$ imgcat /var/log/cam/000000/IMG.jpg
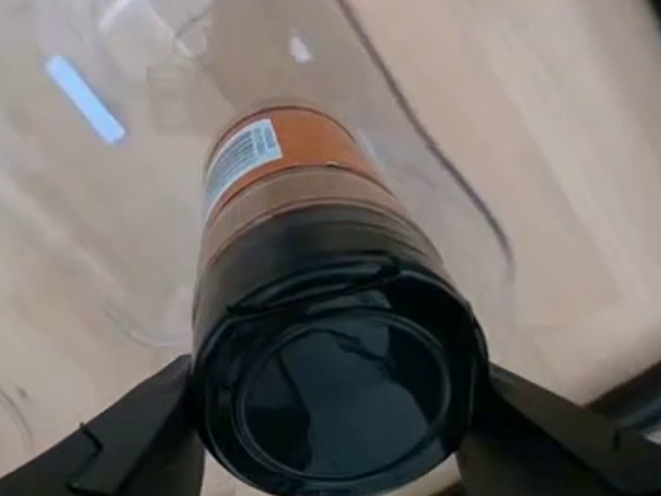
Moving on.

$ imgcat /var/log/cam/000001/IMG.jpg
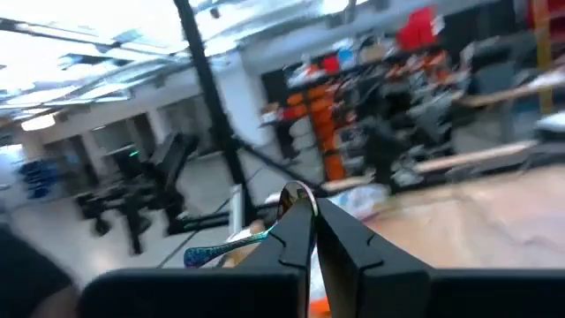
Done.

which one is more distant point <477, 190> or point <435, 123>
It would be point <477, 190>.

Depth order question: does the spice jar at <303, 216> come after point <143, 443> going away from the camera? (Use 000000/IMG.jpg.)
yep

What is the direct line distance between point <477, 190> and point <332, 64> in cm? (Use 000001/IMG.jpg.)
Roughly 170.5 centimeters.

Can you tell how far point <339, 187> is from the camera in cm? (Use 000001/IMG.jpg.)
Maybe 78.9 centimeters.

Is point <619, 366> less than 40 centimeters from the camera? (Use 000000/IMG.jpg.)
yep

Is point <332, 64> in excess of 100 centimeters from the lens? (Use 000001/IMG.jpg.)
yep

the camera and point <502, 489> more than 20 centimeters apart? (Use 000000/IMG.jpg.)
nope

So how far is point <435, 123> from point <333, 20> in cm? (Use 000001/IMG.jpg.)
413.1 centimeters or so.

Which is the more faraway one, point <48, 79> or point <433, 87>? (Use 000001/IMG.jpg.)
Looks like point <48, 79>.

